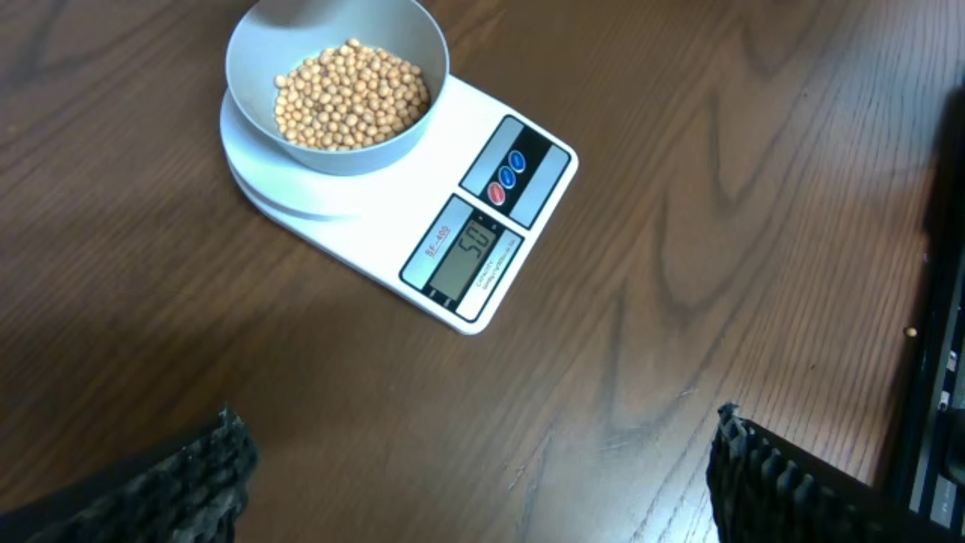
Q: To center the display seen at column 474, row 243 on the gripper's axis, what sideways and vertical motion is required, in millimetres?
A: It's 8 mm left and 50 mm down.
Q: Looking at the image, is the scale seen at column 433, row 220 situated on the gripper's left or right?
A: Easy: left.
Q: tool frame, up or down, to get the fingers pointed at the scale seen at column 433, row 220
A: The gripper should go down.
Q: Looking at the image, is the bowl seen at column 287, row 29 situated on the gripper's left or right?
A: Easy: left.
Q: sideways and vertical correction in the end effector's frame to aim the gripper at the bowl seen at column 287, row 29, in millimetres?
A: Shift 120 mm left and 74 mm up.
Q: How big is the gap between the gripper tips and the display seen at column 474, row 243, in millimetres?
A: Looks like 225 mm.
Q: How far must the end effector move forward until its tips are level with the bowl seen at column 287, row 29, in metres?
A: 0.257 m from the fingertips.
